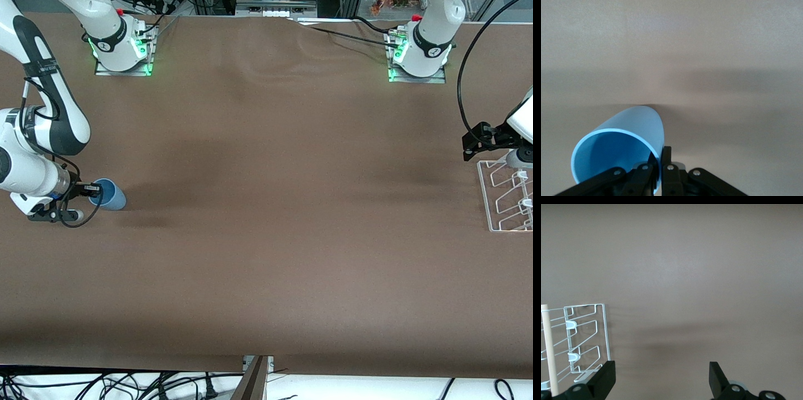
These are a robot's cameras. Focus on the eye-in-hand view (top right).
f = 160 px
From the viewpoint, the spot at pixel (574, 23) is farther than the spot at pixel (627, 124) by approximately 5.8cm.
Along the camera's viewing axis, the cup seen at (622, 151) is 19.6cm out.
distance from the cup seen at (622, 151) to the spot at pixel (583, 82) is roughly 11.1cm
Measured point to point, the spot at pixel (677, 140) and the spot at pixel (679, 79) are 9.4cm apart.
